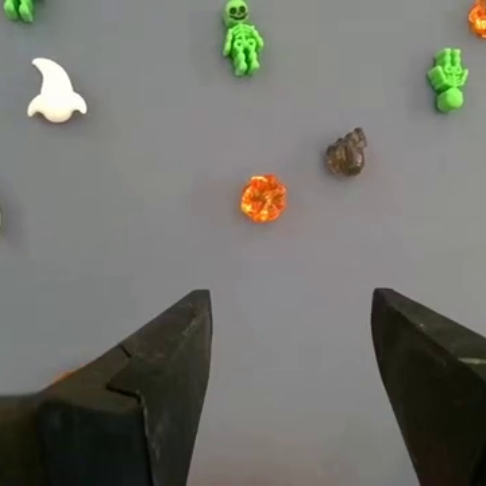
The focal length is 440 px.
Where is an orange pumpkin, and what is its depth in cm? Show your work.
Position in the image: (262, 199)
Edge pixels: (262, 176), (262, 222)
Size in the image = 222 - 176 = 46 px
Physical size ~ 2.3 cm
Distance = focal length * physical size / size in the image = 440 * 2.3 / 46 = 22.0 cm
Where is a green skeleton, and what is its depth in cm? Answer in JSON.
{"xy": [242, 33], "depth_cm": 21.4}
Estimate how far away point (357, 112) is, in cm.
24.0
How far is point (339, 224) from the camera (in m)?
0.23
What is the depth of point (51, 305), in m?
0.20
